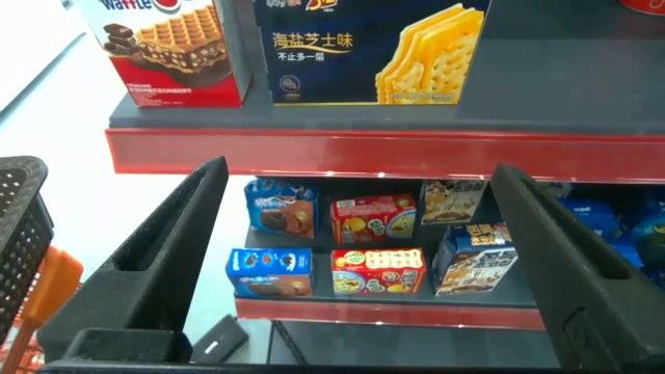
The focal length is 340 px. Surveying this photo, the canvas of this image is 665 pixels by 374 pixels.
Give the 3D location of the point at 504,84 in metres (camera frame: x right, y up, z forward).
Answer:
(0.148, 0.092, 0.289)

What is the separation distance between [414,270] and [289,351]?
0.534 m

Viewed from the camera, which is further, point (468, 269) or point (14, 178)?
point (468, 269)

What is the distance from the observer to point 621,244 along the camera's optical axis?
515 mm

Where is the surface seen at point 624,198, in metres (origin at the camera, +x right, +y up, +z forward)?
(0.500, -0.013, 0.573)

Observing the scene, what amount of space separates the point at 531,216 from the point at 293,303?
0.494 m

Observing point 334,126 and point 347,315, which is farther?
point 347,315

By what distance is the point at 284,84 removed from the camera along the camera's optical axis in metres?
0.262

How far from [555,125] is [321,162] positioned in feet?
0.602

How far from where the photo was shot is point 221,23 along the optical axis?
22.8 centimetres

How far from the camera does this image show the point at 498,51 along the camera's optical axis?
32.1cm

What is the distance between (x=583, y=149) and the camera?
26.3cm

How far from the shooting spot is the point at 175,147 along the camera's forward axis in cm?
27.2

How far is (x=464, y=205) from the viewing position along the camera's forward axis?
24.01 inches

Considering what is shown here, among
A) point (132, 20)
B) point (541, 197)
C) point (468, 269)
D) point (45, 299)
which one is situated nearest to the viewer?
point (541, 197)

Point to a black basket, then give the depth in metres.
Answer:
(21, 239), 0.298 metres

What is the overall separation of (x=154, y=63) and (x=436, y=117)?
21.6 centimetres

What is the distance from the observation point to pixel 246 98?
28.2 centimetres
